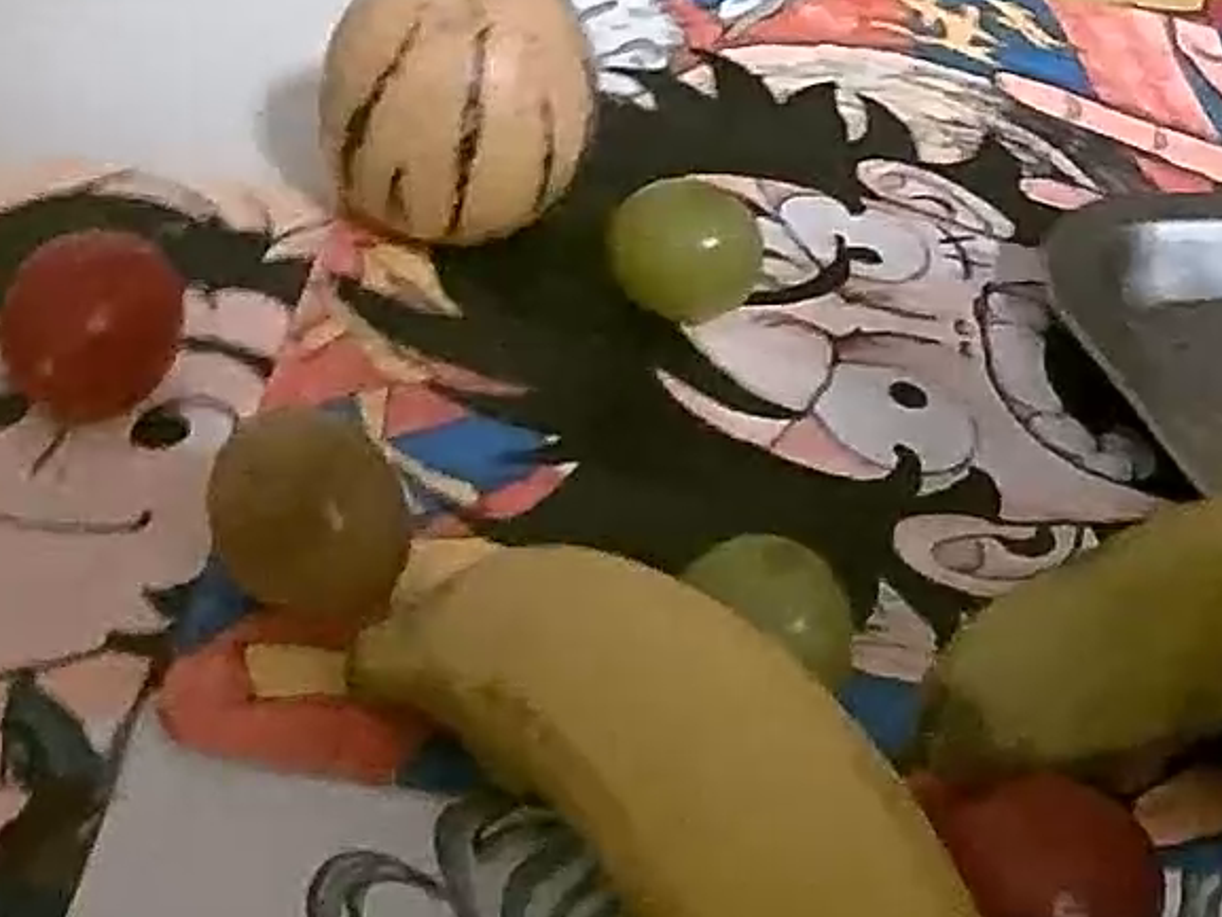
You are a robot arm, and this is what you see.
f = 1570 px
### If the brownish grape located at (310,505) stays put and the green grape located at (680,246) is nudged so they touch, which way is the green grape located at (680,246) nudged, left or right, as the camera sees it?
Left.

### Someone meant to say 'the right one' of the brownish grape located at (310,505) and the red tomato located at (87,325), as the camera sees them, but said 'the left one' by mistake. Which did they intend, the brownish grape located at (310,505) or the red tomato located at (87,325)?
The brownish grape.

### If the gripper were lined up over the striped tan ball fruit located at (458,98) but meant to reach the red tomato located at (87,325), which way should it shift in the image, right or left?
Left.

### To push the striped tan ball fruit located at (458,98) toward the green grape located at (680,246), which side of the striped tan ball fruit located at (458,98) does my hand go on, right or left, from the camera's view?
Left.

